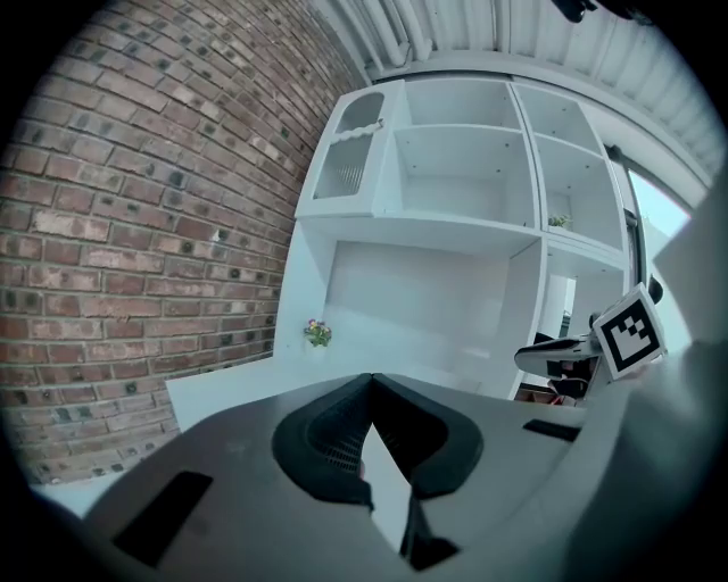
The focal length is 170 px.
Find the distance between the spot at 461,281 and the camera. Roughly is fine.

Close to 616 mm.

I want to know how far the spot at 354,166 is from the camera. Roughly is fine.

Depth: 451 mm.

Check whether the spot at 370,217 lies at a greater depth than the spot at 349,244. Answer yes or no.

no

Tell me if the spot at 416,294 is beyond 540 mm from the camera. Answer yes or no.

yes

ok so the spot at 394,292 and the spot at 248,366, which one is further away from the camera in this shot

I think the spot at 394,292.

